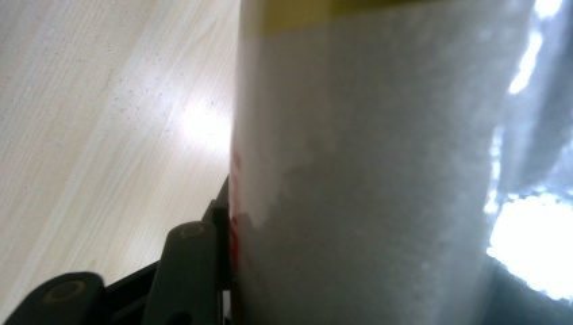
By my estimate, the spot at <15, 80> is 13.5 centimetres from the camera.
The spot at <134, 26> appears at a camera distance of 18.4 centimetres.
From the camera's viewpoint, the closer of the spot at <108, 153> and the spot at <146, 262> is the spot at <108, 153>.
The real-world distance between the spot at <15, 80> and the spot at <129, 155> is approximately 9.8 centimetres.
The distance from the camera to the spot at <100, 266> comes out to 25.3 centimetres.
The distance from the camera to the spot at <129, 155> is 22.8 centimetres.
